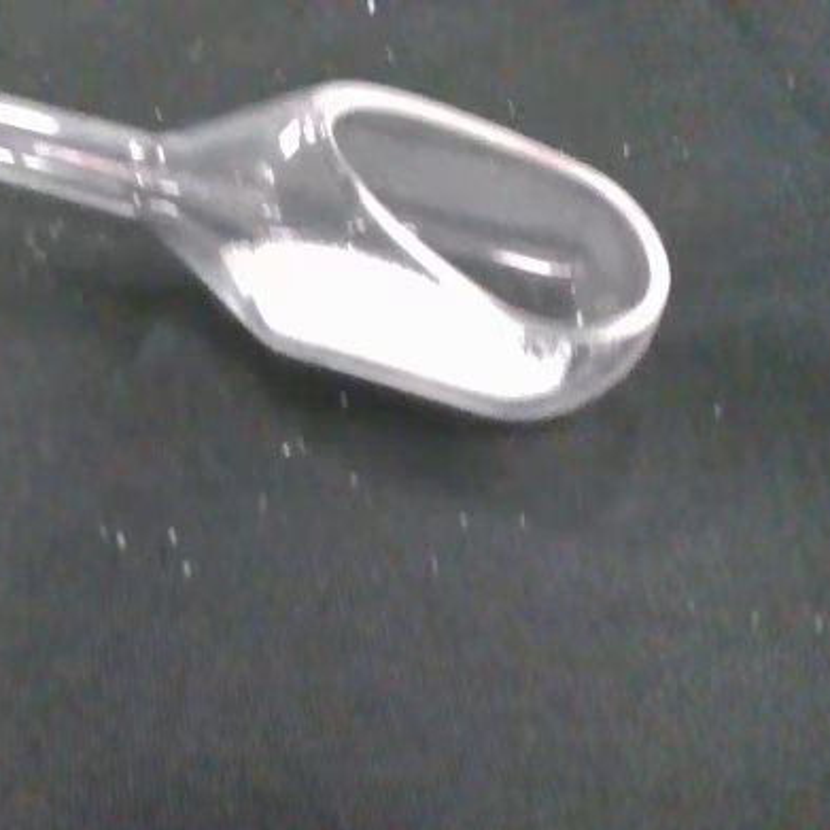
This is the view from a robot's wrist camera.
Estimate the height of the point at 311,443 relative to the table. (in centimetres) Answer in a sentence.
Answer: Its height is 0.0 cm.
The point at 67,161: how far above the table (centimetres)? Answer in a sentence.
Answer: Its height is 1.6 cm.
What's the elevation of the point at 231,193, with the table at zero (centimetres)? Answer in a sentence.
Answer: Its height is 1.8 cm.
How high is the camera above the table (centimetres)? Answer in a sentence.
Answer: It's 11.2 cm up.
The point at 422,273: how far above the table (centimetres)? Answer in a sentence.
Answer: It's 1.7 cm up.
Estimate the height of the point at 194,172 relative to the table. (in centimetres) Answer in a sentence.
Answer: Its height is 1.8 cm.
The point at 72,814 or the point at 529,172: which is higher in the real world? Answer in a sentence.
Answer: It's the point at 529,172.
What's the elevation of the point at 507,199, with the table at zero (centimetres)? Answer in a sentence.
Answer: Its height is 1.9 cm.
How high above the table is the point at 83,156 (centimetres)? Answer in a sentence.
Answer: It's 1.7 cm up.
